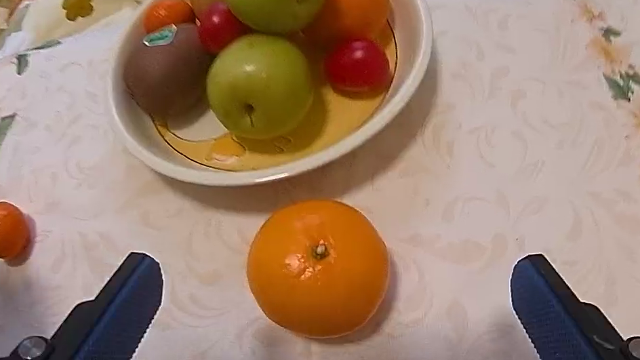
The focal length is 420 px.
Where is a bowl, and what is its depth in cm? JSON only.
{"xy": [146, 138], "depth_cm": 22.0}
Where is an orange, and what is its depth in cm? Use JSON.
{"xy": [319, 260], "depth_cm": 14.9}
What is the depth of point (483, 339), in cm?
16.6
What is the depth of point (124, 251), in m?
0.206
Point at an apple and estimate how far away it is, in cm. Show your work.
Pixel: (259, 86)
Endpoints: (207, 99), (310, 73)
Size in the image = √((310 - 207)² + (99 - 73)²) = 106 px
True size ≈ 5.3 cm
Depth = focal length · true size / size in the image = 420 · 5.3 / 106 = 21.0 cm
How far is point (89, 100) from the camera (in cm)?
27.0
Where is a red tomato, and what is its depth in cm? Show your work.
Pixel: (357, 68)
Endpoints: (325, 65), (389, 65)
Size in the image = 389 - 325 = 64 px
True size ≈ 3.5 cm
Depth = focal length · true size / size in the image = 420 · 3.5 / 64 = 23.0 cm
